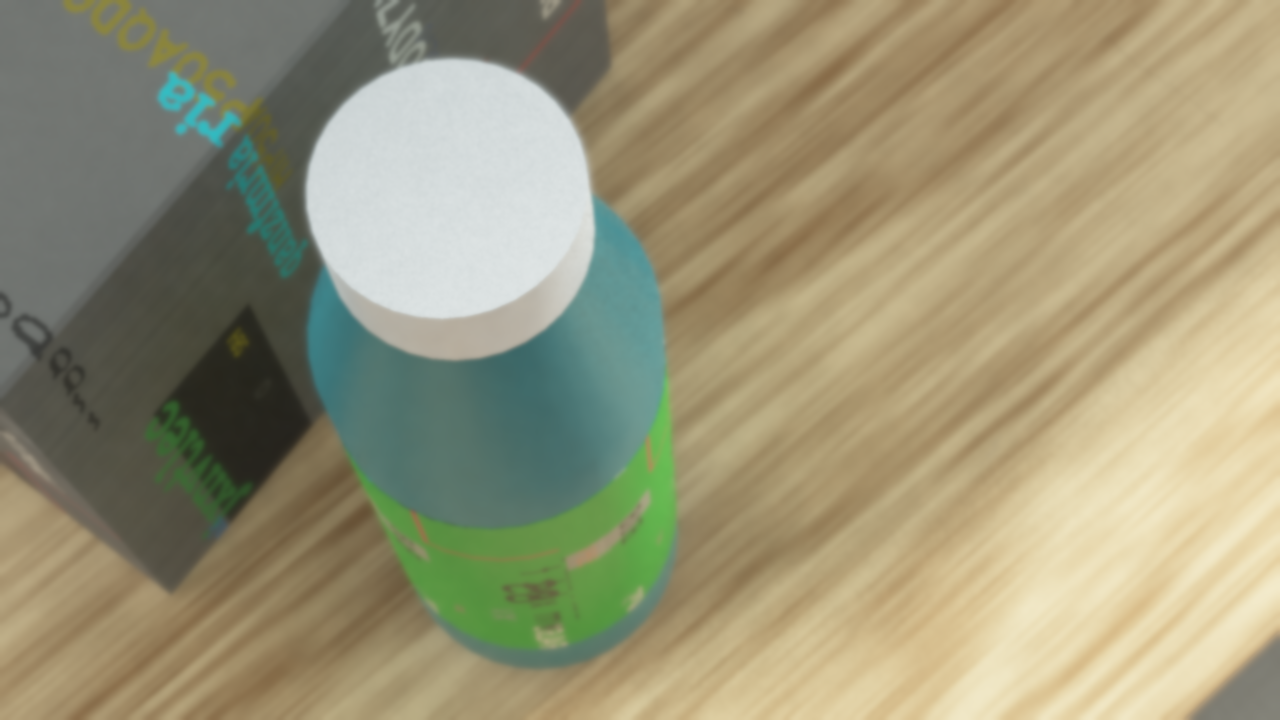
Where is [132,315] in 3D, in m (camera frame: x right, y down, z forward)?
(-0.066, -0.006, 0.310)

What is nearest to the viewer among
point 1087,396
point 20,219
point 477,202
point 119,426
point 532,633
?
point 477,202

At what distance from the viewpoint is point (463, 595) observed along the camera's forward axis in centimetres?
33.8

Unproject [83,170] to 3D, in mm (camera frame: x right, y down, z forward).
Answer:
(-70, -24, 301)

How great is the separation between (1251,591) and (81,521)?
0.608 feet

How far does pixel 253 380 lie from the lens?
1.176 ft

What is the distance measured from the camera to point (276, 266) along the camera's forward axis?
34.0cm

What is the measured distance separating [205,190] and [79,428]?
37mm

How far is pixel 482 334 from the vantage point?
0.26 metres

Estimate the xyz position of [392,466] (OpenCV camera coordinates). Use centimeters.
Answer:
(-3.0, 1.3, 28.6)

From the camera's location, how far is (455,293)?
0.819 feet

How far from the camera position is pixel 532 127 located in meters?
0.26

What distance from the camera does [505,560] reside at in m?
0.31

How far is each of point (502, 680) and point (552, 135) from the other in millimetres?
144

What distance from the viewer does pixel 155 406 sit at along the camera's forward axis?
333 mm

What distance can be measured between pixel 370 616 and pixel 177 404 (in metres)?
0.06

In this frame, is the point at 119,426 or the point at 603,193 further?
the point at 603,193

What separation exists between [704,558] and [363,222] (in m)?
0.14

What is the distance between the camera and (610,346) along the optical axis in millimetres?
279

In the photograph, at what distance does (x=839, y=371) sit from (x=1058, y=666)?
0.195ft

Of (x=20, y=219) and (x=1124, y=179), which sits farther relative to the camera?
(x=1124, y=179)

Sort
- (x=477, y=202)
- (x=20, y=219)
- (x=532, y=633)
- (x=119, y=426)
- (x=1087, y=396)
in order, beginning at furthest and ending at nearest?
(x=1087, y=396)
(x=532, y=633)
(x=119, y=426)
(x=20, y=219)
(x=477, y=202)
